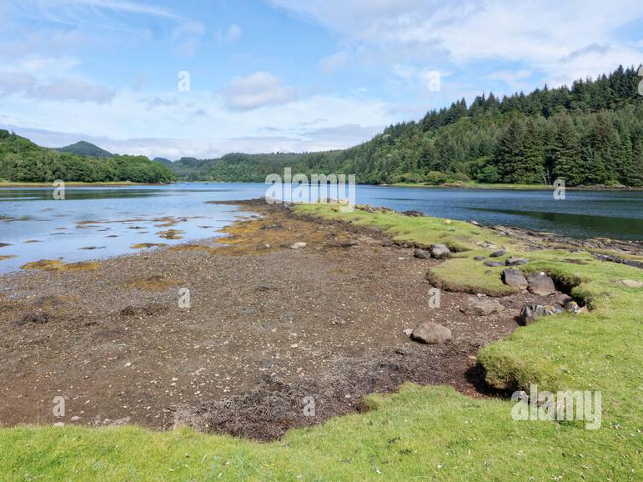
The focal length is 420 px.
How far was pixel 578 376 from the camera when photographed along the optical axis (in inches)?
389

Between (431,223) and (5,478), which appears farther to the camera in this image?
(431,223)

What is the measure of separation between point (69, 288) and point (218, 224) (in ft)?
125

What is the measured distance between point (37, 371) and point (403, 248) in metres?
28.1

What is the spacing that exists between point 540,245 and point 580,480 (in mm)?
30345

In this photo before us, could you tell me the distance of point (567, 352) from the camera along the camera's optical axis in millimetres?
11103

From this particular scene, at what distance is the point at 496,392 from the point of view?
11.0 metres

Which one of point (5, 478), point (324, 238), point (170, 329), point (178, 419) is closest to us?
point (5, 478)

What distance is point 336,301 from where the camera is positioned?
65.9ft

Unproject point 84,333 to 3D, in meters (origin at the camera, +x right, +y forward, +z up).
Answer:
(-8.96, 15.75, -3.50)

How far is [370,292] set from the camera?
21690mm

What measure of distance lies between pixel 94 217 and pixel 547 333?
228 feet

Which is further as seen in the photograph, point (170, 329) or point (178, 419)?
point (170, 329)

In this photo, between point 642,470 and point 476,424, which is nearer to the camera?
point 642,470

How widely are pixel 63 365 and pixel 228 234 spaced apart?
1411 inches

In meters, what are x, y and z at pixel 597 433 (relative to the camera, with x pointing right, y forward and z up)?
(4.90, 7.76, -3.42)

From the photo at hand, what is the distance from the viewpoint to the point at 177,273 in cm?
2658

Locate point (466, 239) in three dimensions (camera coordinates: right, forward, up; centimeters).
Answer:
(1172, 3468, 12)

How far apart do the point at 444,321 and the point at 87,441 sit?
527 inches

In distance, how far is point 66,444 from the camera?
7094 millimetres

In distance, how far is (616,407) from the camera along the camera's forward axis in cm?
849

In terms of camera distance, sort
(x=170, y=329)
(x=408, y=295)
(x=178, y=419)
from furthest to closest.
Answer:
(x=408, y=295) > (x=170, y=329) > (x=178, y=419)

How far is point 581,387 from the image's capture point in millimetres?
9468
